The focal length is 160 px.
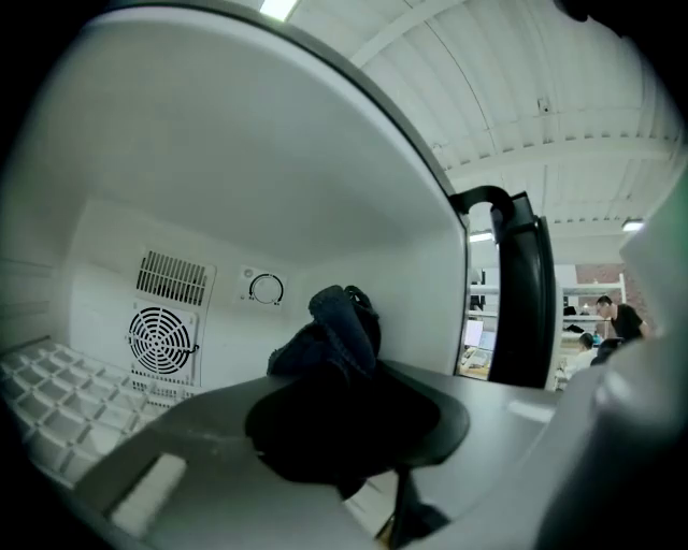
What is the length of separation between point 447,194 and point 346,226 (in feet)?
0.216

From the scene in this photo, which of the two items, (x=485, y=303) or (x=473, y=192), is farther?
(x=485, y=303)

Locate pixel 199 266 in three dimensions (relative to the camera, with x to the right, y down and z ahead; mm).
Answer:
(-181, -16, 155)

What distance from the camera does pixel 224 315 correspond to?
0.171m

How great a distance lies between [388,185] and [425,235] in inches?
1.83

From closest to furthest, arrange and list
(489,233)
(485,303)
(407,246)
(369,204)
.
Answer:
(369,204) < (407,246) < (489,233) < (485,303)

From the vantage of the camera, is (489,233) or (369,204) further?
(489,233)

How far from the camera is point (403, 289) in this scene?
0.111 m

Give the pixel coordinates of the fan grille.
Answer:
(161, 338)

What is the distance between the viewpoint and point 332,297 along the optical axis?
3.80 inches

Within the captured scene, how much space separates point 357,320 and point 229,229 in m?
0.157

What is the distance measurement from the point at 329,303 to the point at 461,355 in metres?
0.088

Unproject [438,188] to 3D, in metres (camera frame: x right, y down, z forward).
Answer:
(0.043, -0.045, 0.068)

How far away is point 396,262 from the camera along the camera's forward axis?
119 mm

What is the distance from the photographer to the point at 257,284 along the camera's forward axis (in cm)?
19.9

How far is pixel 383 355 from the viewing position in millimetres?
109

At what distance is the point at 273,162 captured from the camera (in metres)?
0.060

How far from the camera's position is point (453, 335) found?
8.2 centimetres
